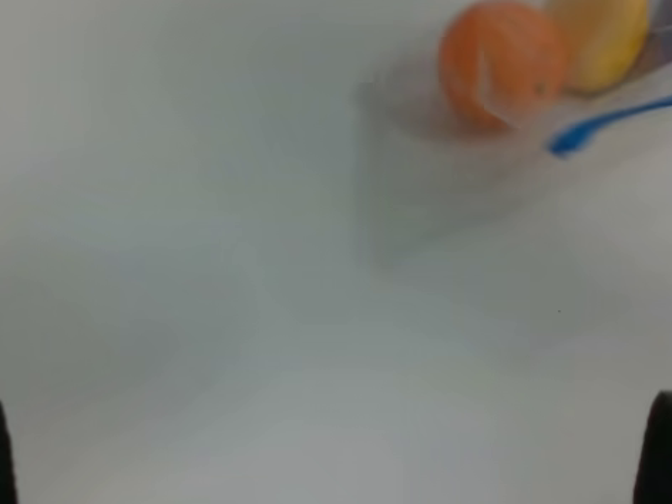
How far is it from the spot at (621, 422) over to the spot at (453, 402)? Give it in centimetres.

6.8

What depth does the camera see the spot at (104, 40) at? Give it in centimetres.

56.4

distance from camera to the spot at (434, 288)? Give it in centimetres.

41.7

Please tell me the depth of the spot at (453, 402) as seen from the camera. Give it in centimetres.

37.3

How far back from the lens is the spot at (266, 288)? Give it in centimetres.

41.7

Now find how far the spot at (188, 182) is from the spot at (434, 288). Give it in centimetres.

14.8

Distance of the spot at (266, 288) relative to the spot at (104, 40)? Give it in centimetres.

24.5

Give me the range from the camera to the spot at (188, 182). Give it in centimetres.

46.9

